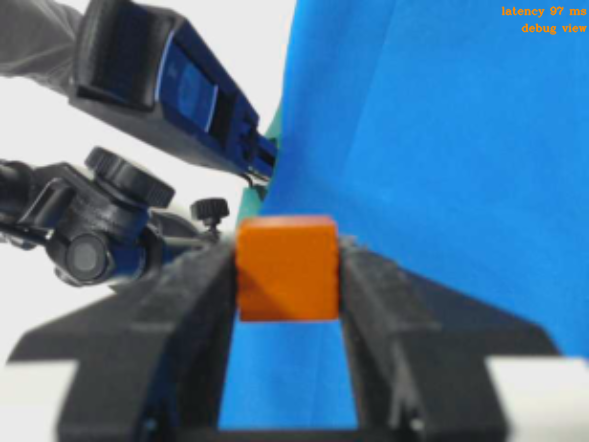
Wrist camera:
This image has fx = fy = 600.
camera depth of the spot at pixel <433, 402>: 0.078 m.
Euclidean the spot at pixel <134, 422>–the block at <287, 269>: 0.061 m.
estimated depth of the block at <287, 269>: 0.133 m.
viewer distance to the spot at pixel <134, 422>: 0.078 m.
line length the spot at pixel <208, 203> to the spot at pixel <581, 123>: 0.255 m.
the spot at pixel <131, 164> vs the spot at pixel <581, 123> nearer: The spot at pixel <131, 164>.
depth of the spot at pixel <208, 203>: 0.438 m.
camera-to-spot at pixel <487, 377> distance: 0.079 m.
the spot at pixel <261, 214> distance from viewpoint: 0.387 m.
